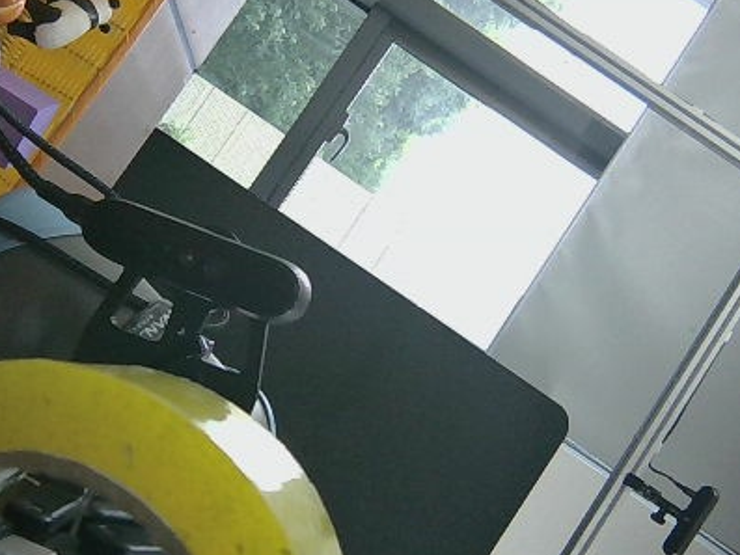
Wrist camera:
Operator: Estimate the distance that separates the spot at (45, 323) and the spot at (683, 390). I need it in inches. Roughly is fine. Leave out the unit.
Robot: 46
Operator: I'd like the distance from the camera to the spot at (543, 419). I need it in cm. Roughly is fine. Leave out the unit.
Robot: 244
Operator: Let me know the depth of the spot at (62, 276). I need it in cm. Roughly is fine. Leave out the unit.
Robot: 42
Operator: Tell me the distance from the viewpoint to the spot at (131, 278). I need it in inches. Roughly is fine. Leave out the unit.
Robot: 13
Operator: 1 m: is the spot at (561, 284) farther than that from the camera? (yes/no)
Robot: Yes.
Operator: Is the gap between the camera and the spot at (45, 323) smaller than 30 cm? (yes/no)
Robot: No.
